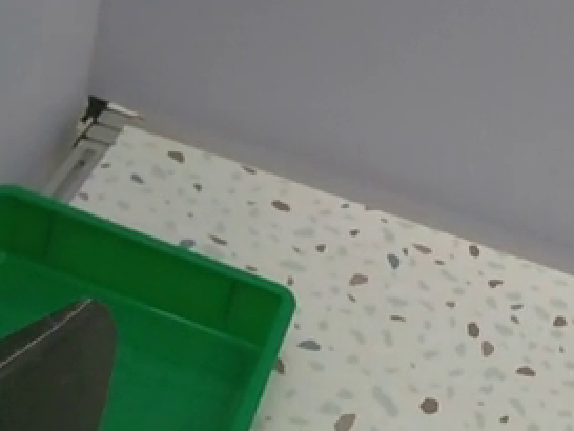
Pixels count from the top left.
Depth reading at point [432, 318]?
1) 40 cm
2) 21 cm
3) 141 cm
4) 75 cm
4
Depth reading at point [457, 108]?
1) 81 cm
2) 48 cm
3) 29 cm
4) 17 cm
1
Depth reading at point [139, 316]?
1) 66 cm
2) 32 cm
1
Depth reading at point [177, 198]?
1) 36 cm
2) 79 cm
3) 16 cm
2
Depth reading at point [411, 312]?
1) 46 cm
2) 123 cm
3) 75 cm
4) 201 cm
3
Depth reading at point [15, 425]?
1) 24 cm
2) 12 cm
2
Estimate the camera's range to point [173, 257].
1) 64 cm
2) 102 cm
1
